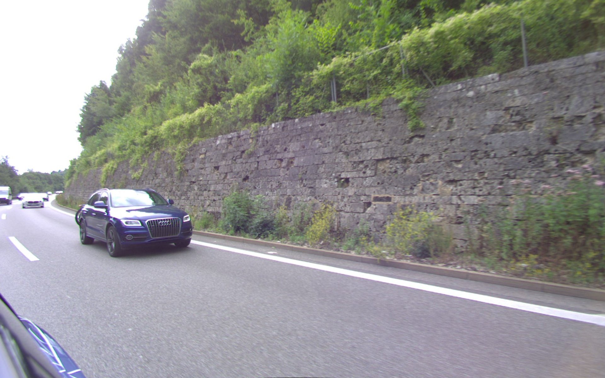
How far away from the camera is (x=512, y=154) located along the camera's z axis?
602 cm

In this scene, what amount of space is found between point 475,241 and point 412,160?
7.32 ft

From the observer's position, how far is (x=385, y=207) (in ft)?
24.5

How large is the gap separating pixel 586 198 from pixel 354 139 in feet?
16.2

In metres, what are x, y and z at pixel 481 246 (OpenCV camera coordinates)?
(3.44, 1.07, 5.89)

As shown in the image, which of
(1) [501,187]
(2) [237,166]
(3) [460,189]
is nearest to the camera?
(1) [501,187]

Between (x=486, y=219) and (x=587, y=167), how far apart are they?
1732 millimetres

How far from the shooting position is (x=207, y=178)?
1338cm

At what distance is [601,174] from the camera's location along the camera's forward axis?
4663 millimetres

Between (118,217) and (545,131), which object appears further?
(118,217)

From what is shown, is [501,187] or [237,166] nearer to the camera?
[501,187]

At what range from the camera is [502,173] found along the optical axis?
608 centimetres

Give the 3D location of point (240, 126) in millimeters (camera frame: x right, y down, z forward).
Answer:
(-2404, -2531, 13260)

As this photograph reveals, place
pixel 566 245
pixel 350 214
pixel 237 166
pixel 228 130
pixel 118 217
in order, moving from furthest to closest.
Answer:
pixel 228 130 > pixel 237 166 > pixel 118 217 > pixel 350 214 > pixel 566 245

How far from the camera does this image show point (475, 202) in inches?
246

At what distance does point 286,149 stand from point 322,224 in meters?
3.37

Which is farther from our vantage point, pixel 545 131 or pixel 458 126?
pixel 458 126

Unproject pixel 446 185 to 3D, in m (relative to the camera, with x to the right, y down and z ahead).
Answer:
(3.17, -0.06, 6.68)

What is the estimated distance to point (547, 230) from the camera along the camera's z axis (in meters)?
4.97

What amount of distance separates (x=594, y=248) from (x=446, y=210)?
83.7 inches

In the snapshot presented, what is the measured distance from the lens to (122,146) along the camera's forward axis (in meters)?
24.9

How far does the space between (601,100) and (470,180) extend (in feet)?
7.73

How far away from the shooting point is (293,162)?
1006cm
